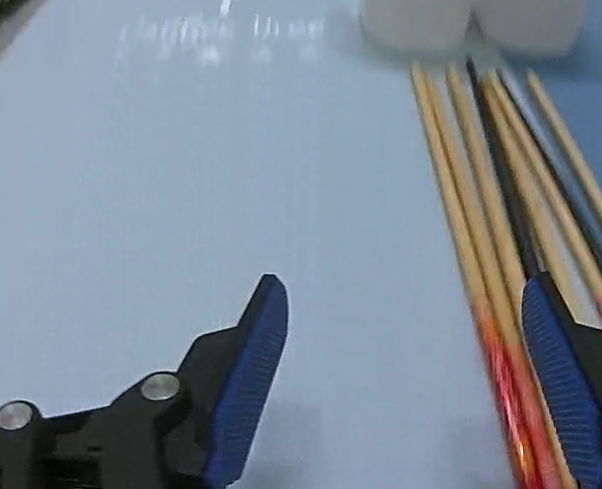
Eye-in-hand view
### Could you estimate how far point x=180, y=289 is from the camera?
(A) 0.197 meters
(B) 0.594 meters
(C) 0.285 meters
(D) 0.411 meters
A

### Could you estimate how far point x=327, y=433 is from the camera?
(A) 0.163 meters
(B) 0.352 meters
A

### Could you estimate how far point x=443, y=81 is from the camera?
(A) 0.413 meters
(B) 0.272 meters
B

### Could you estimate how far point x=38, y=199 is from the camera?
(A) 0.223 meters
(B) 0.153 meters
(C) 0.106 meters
A

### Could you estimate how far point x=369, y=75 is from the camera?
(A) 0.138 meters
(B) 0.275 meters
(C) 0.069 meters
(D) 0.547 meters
B

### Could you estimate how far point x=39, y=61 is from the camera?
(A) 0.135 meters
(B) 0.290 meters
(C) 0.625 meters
B

